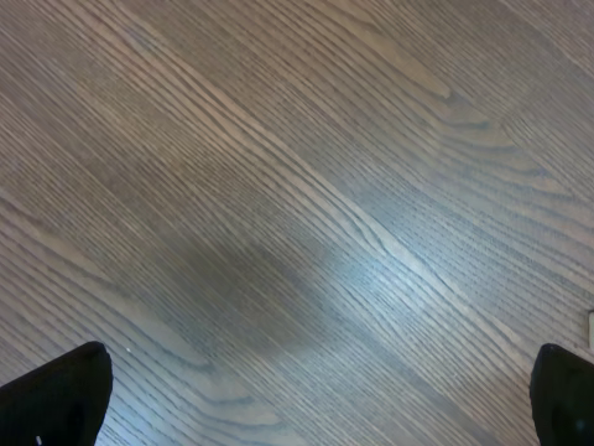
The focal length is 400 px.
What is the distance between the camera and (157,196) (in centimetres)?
31.0

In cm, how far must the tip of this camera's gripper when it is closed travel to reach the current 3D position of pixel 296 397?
22.8

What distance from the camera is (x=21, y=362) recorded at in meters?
0.300

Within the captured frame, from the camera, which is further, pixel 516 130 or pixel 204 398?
pixel 516 130

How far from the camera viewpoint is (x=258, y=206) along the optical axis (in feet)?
1.022

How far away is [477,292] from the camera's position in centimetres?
31.0

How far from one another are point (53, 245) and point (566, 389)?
1.079 ft

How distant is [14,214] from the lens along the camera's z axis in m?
0.307

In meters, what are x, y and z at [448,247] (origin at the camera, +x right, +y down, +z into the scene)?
(0.120, 0.019, 0.313)

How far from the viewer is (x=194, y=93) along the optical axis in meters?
0.317

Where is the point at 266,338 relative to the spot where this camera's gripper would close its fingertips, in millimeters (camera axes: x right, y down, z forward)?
(-26, 53, 209)

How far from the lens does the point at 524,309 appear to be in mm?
310

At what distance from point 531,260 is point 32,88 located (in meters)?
0.412

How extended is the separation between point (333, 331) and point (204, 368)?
10.0 cm

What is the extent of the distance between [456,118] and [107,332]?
317 mm

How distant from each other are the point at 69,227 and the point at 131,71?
0.128 m

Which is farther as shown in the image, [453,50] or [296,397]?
[453,50]

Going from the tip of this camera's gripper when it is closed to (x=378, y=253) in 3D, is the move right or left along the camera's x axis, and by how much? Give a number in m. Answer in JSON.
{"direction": "right", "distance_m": 0.060}

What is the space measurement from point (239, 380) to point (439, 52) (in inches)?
12.01

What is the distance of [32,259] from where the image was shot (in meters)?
0.305

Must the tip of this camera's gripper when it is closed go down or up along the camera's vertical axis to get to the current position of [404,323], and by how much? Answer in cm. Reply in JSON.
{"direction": "down", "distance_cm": 4.4}

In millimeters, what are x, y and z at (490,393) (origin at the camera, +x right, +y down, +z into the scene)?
(152, 133, 305)

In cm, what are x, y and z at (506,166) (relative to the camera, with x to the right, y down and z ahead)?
(17.1, -4.6, 31.9)

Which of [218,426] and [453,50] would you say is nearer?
[218,426]

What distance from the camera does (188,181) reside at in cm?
31.2
